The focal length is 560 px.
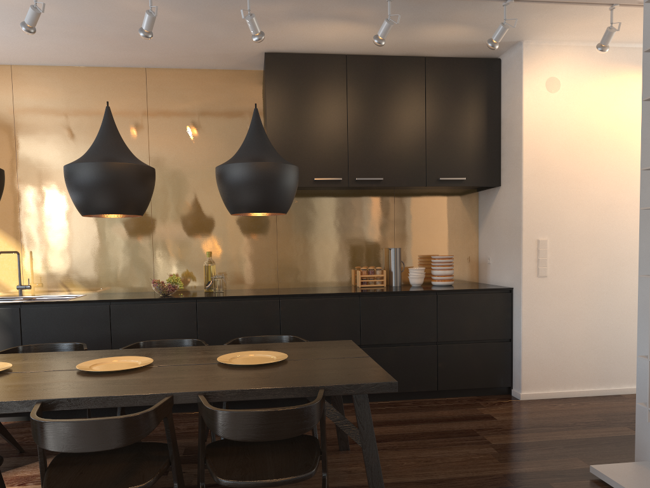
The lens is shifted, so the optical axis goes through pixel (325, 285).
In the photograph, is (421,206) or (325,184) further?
(421,206)

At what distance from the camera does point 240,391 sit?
7.41 feet

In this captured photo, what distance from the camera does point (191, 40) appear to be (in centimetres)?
417

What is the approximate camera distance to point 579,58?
4.36 m

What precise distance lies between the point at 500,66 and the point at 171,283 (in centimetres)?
323

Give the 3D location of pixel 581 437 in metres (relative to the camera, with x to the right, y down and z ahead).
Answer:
(1.64, 0.97, 3.59)

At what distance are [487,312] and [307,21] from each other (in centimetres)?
258

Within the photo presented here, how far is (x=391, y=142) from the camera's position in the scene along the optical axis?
181 inches

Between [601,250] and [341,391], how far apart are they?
314 cm

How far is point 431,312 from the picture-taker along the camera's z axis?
449cm

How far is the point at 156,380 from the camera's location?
243cm

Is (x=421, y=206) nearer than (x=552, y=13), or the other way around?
(x=552, y=13)

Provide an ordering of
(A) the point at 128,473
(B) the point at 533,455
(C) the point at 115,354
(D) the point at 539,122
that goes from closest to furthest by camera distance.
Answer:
(A) the point at 128,473
(C) the point at 115,354
(B) the point at 533,455
(D) the point at 539,122

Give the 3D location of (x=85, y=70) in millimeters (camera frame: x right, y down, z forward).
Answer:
(-2003, -1804, 4691)

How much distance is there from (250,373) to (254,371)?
51 mm

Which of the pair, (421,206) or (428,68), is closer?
(428,68)

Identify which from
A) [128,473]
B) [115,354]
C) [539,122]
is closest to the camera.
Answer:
[128,473]

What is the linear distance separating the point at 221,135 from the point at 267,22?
1.24 meters

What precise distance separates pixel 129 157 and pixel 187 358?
104cm

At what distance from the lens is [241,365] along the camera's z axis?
2.72 m

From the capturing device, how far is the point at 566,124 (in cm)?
438

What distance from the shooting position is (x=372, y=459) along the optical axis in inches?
94.1

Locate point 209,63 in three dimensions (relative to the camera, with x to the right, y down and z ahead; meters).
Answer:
(-0.96, -1.85, 4.67)
